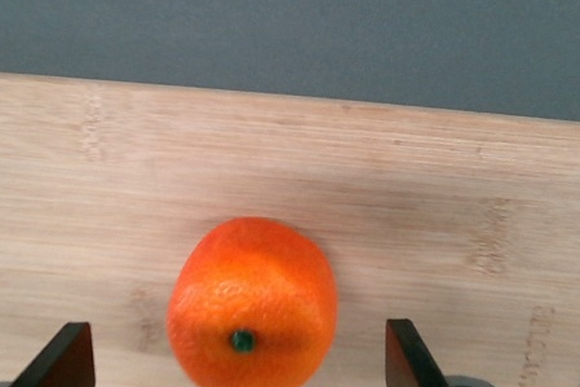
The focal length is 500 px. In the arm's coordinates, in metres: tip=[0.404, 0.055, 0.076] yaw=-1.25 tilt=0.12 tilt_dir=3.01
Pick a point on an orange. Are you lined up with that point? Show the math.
Orange: pixel (252, 306)
Going straight down, the gripper lands at: (245, 329)
Gap right in the picture ~ 0.003 m
Gap up in the picture ~ 0.009 m
Picture right, in the arm's axes = (cos(yaw), sin(yaw)) = (cos(-1.25), sin(-1.25)) = (0.315, -0.949)
Picture up, in the arm's axes = (-sin(yaw), cos(yaw)) = (0.949, 0.315)
Move = gap right * picture right + gap up * picture up = 0.003 * (0.315, -0.949) + 0.009 * (0.949, 0.315) = (0.009, 0.000) m
Target = tip + move = (0.404, 0.055) + (0.009, 0.000) = (0.413, 0.055) m
Length of the move = sqrt(0.009**2 + 0.000**2) = 0.009 m
Lined up (within 0.02 m)? 0.009 < 0.02, so yes
